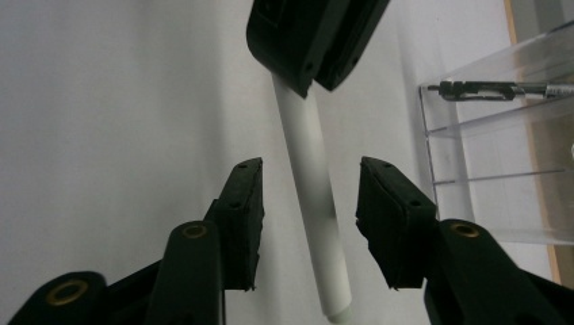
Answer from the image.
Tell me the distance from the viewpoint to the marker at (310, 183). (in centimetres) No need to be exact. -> 10
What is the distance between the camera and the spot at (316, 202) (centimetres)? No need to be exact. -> 10
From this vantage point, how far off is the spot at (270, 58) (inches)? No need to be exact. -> 3
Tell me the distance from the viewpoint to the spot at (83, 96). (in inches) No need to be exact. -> 4
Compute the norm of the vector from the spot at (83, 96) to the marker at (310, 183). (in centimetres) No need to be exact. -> 9
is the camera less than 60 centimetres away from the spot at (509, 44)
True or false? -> true
